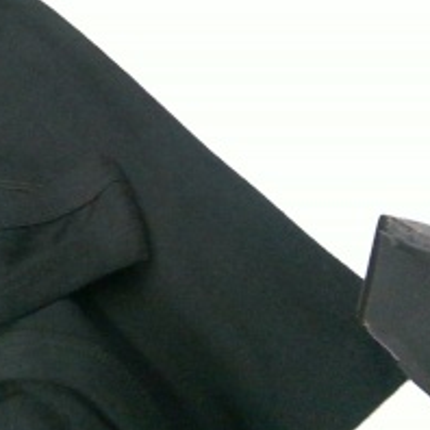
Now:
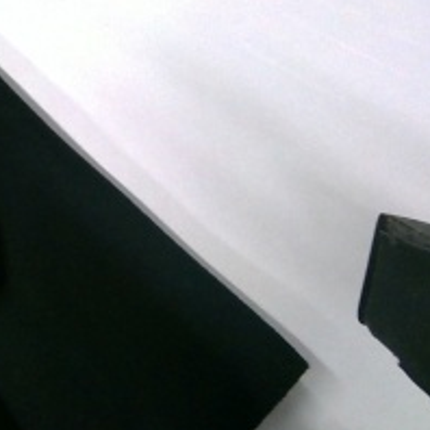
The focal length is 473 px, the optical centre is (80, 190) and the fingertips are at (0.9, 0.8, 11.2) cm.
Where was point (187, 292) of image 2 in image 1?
[315, 273]
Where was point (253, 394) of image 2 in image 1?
[384, 365]
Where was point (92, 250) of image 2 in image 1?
[226, 233]
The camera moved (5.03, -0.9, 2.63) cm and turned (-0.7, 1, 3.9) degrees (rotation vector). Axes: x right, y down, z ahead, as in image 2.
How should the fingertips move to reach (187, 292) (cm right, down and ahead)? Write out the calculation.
In image 1: (315, 273)
Lens distortion: small
Without the rotation = (315, 273) rotated by (0.7, -1, -3.9) degrees = (309, 251)
Parallax in x = 309 - 187 = 122 px
Pixels from centre = 309 - 80 = 229 px
Depth = (focal length * move right - pixels from centre * move ahead) / parallax = (473 * 5.03 - 229 * 2.63) / 122 = (2379.19 - 602.27) / 122 = 1776.92 / 122 = 14.6 cm
Right of the camera = (x - centre x) * depth / focal length = (187 - 80) * 14.6 / 473 = 3.3 cm
Down from the camera = (y - centre y) * depth / focal length = (292 - 190) * 14.6 / 473 = 3.1 cm
Offset = (right, down, depth) - fingertips = (3.3, 3.1, 14.6) - (0.9, 0.8, 11.2) = (2.4, 2.3, 3.4) cm
Is that point where the fingertips would close? no
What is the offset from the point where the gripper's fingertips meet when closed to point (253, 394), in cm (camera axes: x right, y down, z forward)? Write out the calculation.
In image 1: (384, 365)
Lens distortion: small
Without the rotation = (384, 365) rotated by (0.7, -1, -3.9) degrees = (382, 336)
Parallax in x = 382 - 253 = 129 px
Pixels from centre = 382 - 80 = 302 px
Depth = (focal length * move right - pixels from centre * move ahead) / parallax = (473 * 5.03 - 302 * 2.63) / 129 = (2379.19 - 794.26) / 129 = 1584.93 / 129 = 12.3 cm
Right of the camera = (x - centre x) * depth / focal length = (253 - 80) * 12.3 / 473 = 4.5 cm
Down from the camera = (y - centre y) * depth / focal length = (394 - 190) * 12.3 / 473 = 5.3 cm
Offset = (right, down, depth) - fingertips = (4.5, 5.3, 12.3) - (0.9, 0.8, 11.2) = (3.6, 4.5, 1.1) cm
Is that point where the fingertips would close? no
